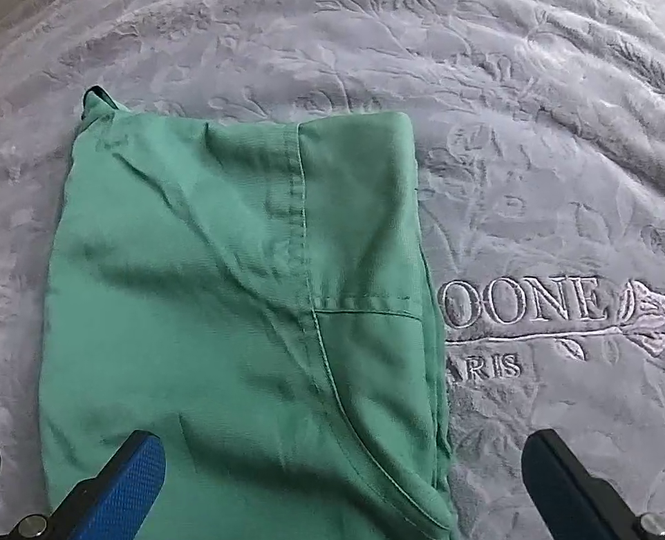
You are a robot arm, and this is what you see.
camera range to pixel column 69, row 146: 340 mm.
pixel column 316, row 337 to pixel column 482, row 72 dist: 224 mm.
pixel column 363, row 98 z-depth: 281 mm.
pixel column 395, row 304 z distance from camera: 189 mm.
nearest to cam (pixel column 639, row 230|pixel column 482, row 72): Pixel column 639, row 230.
